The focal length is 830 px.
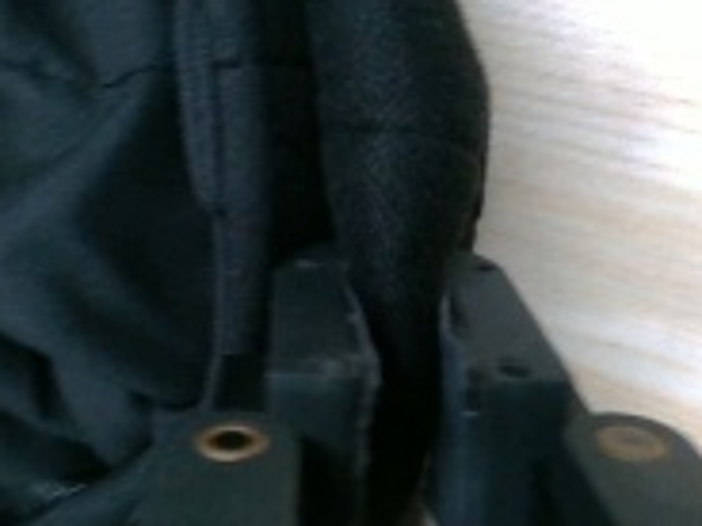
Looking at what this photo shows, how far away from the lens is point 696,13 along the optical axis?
0.419ft

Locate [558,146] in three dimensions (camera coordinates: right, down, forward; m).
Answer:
(0.034, -0.019, 0.137)

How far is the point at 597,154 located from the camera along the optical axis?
0.442 ft

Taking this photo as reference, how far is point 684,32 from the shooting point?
12.8cm

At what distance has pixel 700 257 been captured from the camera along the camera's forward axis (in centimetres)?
13.1

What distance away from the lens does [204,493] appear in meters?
0.064

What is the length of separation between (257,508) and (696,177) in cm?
9.6

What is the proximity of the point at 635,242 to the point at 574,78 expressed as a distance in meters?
0.028

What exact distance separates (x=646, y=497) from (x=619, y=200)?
7.7cm

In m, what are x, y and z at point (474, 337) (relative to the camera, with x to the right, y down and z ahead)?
(0.012, 0.007, 0.083)

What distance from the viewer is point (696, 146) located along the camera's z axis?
5.11 inches

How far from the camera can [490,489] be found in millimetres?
78

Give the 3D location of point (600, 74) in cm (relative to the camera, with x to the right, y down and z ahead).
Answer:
(3.9, -3.0, 13.3)

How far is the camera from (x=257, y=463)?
2.70 inches

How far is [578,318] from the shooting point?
13.8 cm
